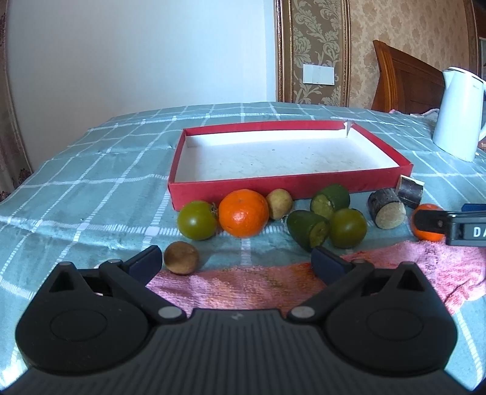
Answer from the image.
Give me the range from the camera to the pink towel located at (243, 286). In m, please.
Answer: 0.134m
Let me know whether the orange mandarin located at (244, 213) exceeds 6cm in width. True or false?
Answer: false
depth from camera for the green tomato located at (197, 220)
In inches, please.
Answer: 7.2in
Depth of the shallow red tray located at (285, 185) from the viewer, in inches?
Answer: 8.8in
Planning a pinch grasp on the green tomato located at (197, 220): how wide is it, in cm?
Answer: 3.4cm
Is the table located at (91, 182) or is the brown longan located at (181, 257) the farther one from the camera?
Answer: the table
